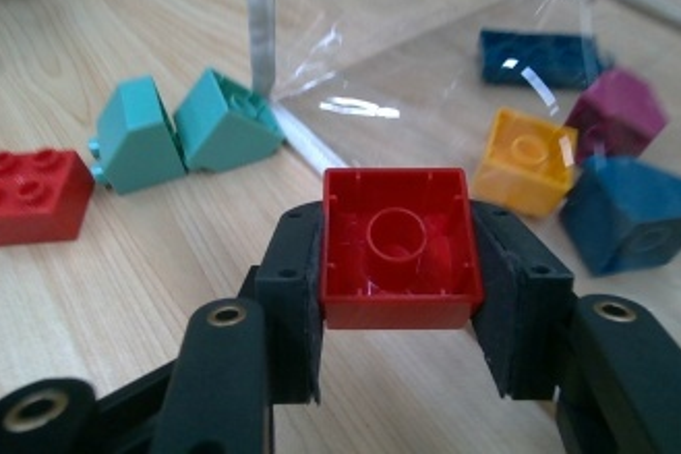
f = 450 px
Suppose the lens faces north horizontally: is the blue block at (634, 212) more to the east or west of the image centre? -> east
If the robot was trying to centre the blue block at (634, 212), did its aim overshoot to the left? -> yes
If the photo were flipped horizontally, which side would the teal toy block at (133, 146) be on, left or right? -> right
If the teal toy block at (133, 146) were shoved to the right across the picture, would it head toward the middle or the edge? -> the middle
